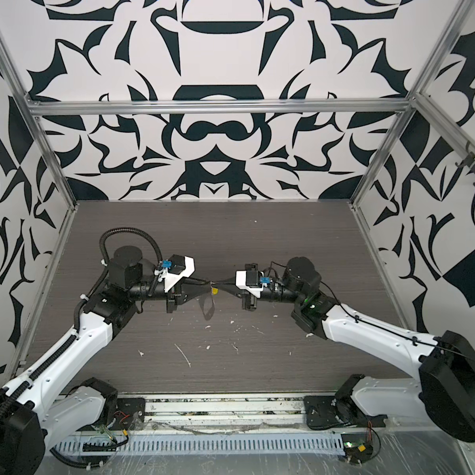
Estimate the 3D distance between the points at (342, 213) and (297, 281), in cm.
75.3
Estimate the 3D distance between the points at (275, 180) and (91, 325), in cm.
91.4
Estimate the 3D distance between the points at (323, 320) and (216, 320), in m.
0.39
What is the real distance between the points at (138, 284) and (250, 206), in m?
0.75
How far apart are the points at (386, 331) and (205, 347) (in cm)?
49.5
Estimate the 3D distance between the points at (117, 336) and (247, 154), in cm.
79.3
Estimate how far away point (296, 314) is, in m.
0.63
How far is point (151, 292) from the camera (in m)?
0.60
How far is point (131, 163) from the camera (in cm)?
113.5
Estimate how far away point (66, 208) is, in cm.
126.0
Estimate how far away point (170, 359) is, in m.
0.85
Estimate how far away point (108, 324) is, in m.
0.55
